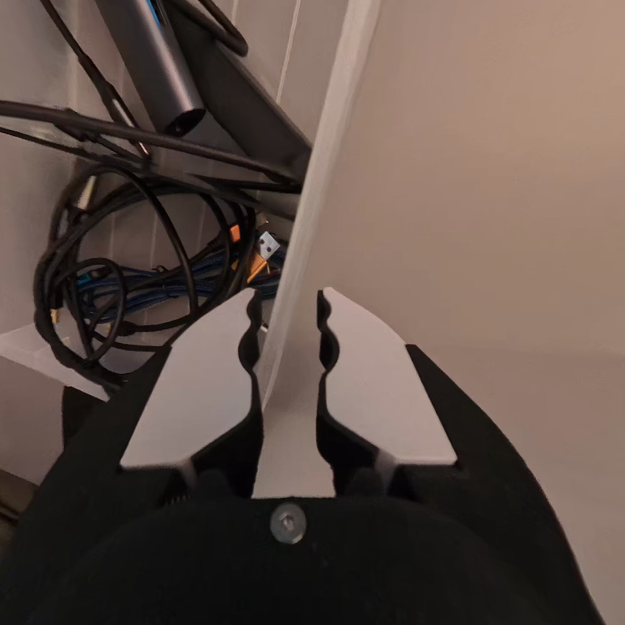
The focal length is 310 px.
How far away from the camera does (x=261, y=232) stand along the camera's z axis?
18.8 centimetres

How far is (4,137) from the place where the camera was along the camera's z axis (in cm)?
16.7

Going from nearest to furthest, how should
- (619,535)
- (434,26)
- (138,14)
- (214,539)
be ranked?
1. (214,539)
2. (138,14)
3. (434,26)
4. (619,535)

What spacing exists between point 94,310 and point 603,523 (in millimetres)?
370

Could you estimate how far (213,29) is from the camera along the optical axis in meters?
0.12

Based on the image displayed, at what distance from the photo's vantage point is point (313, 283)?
19.6 cm

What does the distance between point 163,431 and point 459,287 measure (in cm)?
16.9

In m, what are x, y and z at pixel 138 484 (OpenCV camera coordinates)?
(-0.034, 0.033, 0.058)

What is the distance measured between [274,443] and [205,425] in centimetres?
18.9

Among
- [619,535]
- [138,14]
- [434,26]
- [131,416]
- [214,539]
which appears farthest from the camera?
[619,535]

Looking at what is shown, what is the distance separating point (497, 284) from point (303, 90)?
15.1cm

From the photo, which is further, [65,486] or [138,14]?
[138,14]

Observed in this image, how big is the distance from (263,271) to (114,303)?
0.11 meters

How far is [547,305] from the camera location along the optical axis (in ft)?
0.58

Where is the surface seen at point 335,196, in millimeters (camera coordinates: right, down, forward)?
(13, -67, 179)

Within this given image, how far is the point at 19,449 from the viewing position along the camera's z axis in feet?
1.02

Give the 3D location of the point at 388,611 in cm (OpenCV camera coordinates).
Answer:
(1.0, 4.0, 4.2)

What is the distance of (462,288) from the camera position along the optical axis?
18.1 cm

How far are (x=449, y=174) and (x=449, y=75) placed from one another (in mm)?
45

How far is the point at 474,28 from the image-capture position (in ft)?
0.48

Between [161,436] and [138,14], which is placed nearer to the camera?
[161,436]

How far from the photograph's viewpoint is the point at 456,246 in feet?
0.58

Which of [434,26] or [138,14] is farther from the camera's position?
[434,26]
